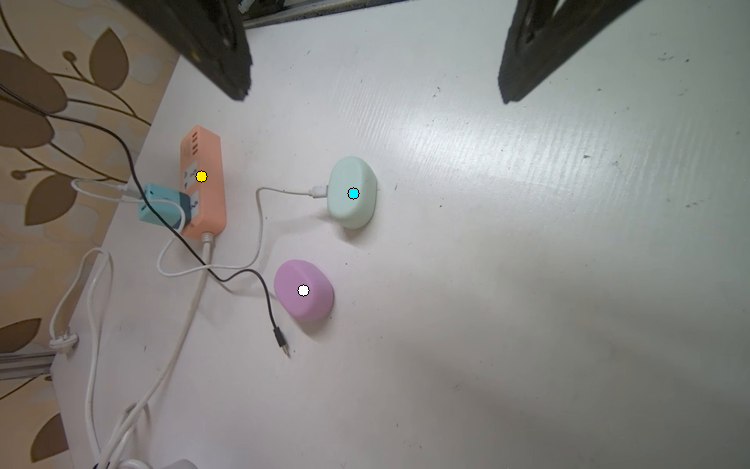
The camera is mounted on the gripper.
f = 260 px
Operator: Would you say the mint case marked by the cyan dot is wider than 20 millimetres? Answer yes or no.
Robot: Yes
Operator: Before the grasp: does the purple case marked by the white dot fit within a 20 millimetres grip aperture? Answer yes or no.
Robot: No
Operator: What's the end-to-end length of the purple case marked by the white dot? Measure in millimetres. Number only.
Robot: 63
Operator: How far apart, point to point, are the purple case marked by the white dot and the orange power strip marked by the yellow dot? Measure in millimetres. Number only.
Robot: 236
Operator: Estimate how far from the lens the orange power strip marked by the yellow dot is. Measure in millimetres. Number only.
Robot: 341
